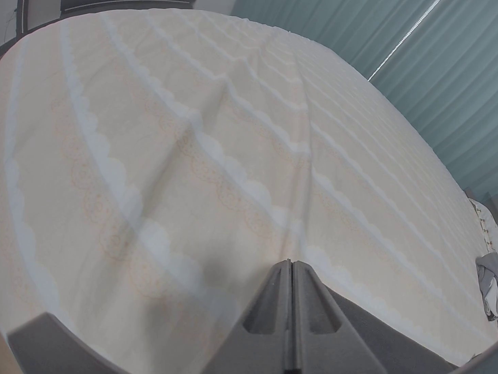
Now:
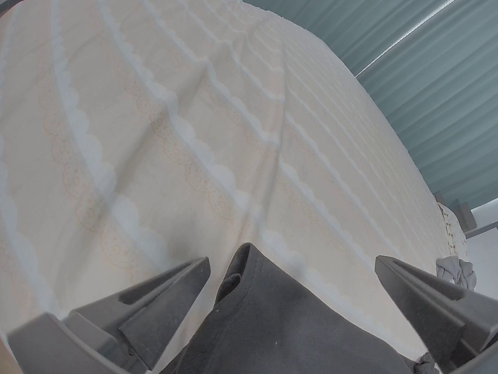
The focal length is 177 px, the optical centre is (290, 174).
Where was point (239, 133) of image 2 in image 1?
[268, 146]
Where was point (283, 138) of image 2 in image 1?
[312, 148]
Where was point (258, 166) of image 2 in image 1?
[292, 179]
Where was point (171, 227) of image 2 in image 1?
[206, 251]
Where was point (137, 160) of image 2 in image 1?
[165, 181]
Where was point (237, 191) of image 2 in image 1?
[273, 206]
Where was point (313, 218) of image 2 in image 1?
[354, 228]
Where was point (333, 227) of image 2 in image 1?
[375, 236]
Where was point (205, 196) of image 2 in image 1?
[240, 215]
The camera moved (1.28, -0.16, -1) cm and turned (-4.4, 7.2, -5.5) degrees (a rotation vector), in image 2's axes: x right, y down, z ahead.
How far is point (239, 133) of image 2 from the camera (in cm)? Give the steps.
Match in image 1: (268, 146)
Lens distortion: small
Without the rotation = (268, 146) rotated by (4.4, -7.2, 5.5) degrees = (248, 128)
Disparity in x = 248 - 239 = 9 px, too small to triangulate
Depth ≈ 17.8 cm
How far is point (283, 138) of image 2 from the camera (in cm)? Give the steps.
Match in image 1: (312, 148)
Lens distortion: small
Without the rotation = (312, 148) rotated by (4.4, -7.2, 5.5) degrees = (293, 135)
Disparity in x = 293 - 283 = 10 px
Pixels from centre = 293 - 290 = 3 px
Depth = (focal length × move right - pixels from centre × move ahead) / disparity = (177 × 1.28 - 3 × (-1)) / 10 = (226.56 - (-3)) / 10 = 229.56 / 10 = 23.0 cm
